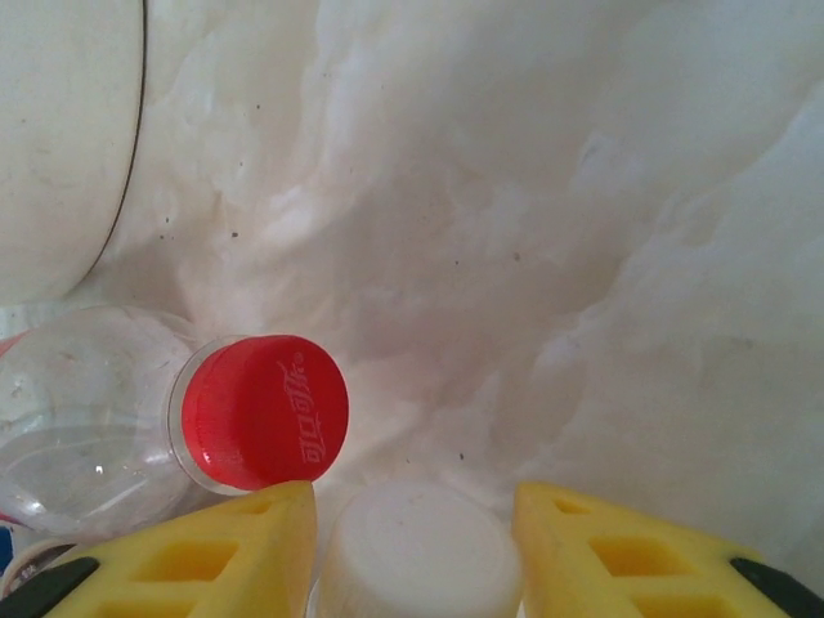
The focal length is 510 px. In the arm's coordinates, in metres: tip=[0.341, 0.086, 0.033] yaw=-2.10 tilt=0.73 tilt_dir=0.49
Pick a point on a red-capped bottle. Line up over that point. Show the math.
Red-capped bottle: at (263, 412)
Going straight down, the gripper lands at: (415, 505)
Error right in the image: about -0.020 m
Error up in the image: about 0.018 m
Image right, in the arm's axes = (cos(yaw), sin(yaw)) = (cos(-2.10), sin(-2.10)) = (-0.505, -0.863)
Image up, in the arm's axes = (-sin(yaw), cos(yaw)) = (0.863, -0.505)
Move = error right * image right + error up * image up = -0.020 * (-0.505, -0.863) + 0.018 * (0.863, -0.505) = (0.026, 0.008) m
Goal = tip + move = (0.341, 0.086) + (0.026, 0.008) = (0.367, 0.094) m
Distance to move = sqrt(0.026^2 + 0.008^2) = 0.027 m
Lined up before the move (within 0.02 m)? 0.027 >= 0.02, so no
